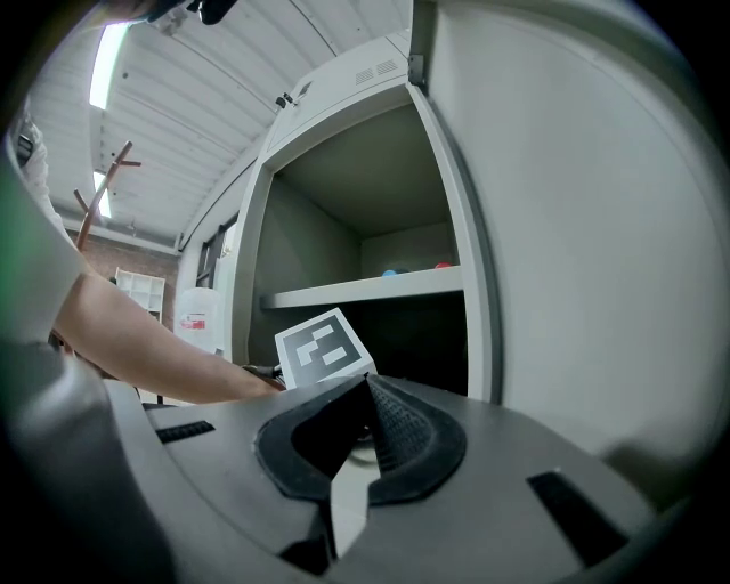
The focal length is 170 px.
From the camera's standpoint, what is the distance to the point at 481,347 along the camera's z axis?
0.227 feet

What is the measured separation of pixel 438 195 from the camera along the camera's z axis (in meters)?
0.351

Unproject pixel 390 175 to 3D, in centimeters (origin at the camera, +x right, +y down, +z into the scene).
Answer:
(4.6, -22.2, 29.3)

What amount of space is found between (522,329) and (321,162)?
1.111 feet

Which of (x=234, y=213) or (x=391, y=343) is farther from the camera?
(x=234, y=213)

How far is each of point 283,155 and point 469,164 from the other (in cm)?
26.3

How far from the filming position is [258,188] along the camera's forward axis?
21.7 cm

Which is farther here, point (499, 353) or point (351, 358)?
point (351, 358)

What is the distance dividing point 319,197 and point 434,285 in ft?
1.106

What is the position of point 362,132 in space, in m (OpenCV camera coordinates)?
(-0.006, -0.230, 0.199)

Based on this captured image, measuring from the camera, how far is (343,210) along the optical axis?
0.413 meters

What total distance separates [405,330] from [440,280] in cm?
37.3

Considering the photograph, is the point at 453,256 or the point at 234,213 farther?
the point at 234,213

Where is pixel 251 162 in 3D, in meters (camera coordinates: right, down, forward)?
(-1.157, -1.289, 1.305)

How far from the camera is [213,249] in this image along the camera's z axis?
2.199m

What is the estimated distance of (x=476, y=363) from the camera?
0.231ft

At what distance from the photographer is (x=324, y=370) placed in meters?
0.113

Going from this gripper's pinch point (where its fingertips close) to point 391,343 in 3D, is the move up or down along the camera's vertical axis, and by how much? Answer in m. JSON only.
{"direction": "down", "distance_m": 0.107}

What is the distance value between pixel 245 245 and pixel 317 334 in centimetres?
17.0

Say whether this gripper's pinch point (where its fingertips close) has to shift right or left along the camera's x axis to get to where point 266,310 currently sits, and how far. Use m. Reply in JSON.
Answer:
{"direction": "left", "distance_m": 0.147}

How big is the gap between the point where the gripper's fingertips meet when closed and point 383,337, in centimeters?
41.8

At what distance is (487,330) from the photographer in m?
0.070

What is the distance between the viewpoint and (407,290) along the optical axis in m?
0.149

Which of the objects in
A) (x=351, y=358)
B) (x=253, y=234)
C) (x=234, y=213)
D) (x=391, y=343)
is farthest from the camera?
(x=234, y=213)

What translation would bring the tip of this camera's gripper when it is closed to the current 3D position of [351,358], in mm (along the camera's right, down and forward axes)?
(-4, -4, 12)

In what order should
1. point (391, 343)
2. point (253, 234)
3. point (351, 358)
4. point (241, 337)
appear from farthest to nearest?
point (391, 343) > point (253, 234) > point (241, 337) > point (351, 358)

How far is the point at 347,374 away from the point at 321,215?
1.267 feet
